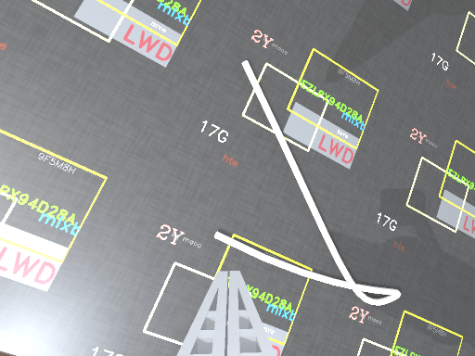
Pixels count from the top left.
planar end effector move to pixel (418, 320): 8.5 inches right, 6.5 inches down.
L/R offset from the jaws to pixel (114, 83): 4.2 inches left.
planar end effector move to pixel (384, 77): 7.2 inches right, 4.4 inches up.
